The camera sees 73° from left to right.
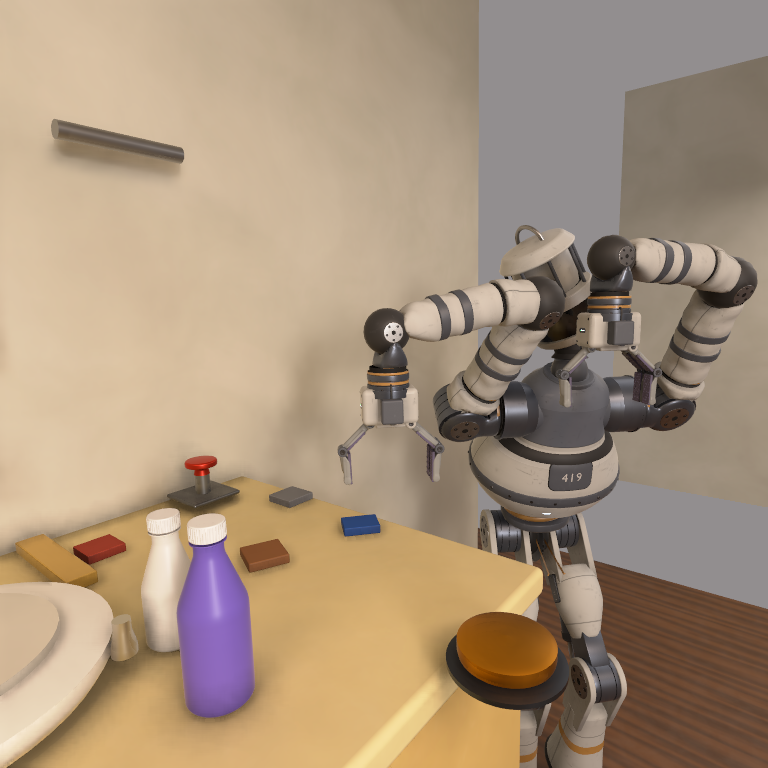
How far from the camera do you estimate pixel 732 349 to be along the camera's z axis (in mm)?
3000

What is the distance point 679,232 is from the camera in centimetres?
308.4

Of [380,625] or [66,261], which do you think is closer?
[380,625]

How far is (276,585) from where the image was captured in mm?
703

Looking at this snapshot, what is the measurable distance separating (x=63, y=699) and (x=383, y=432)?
1.128 m

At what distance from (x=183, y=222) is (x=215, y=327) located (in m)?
0.211

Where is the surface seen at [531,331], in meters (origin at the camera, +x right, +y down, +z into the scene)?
(0.243, -0.087, 0.857)

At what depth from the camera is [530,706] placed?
46.4 cm

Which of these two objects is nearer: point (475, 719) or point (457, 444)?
point (475, 719)

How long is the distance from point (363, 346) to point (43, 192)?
2.660 ft

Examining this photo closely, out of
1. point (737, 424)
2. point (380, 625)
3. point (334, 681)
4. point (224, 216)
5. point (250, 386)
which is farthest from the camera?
point (737, 424)

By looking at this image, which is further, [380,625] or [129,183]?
[129,183]

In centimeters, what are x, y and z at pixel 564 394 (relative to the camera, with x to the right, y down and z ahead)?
(28.5, 1.7, 82.1)

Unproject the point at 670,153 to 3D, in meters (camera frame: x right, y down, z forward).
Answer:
(1.684, -1.355, 3.056)

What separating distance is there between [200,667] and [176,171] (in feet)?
2.834

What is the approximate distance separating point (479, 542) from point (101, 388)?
7.114 feet

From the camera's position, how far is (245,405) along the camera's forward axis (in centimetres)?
114.7

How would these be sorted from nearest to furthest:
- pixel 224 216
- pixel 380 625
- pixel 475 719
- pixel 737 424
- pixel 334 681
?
pixel 334 681 → pixel 380 625 → pixel 475 719 → pixel 224 216 → pixel 737 424

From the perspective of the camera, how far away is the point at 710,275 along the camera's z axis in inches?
33.11

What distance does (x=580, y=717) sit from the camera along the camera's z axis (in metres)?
1.160

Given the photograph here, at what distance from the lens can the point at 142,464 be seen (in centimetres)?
97.5

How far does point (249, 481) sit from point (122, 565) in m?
0.368

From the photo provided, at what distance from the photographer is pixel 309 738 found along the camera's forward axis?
17.91 inches
